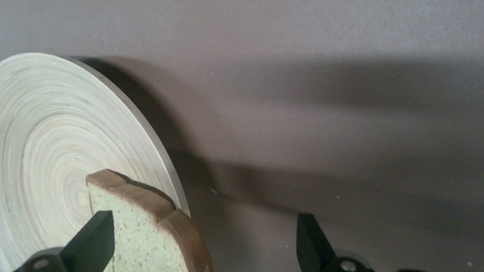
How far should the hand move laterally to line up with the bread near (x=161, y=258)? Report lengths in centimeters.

3.4 to the left

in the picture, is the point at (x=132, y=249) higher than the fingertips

no

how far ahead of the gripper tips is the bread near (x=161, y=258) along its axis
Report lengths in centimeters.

4.0

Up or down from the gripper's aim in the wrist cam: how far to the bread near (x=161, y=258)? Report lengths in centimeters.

4.7 down

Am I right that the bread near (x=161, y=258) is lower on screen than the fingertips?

yes

